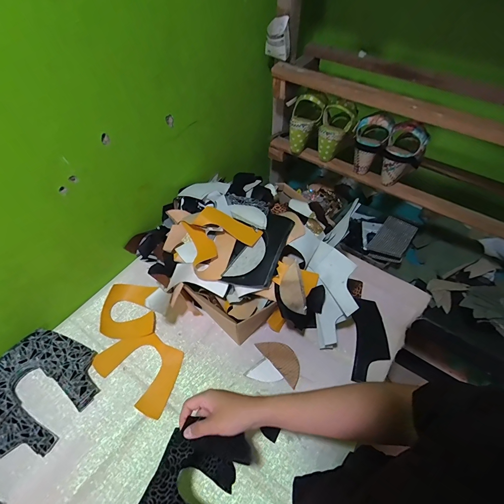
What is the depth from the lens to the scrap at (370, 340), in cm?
62.8
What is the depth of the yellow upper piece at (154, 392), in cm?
59.0
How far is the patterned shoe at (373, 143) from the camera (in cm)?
74.2
